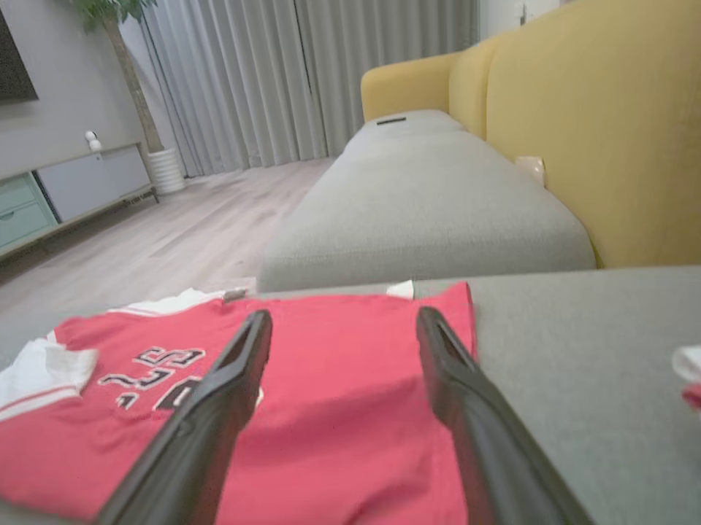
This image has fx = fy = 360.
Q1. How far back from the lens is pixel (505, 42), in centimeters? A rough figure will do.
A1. Its depth is about 123 centimeters.

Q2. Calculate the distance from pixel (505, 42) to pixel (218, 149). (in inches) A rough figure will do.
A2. My estimate is 130 inches.

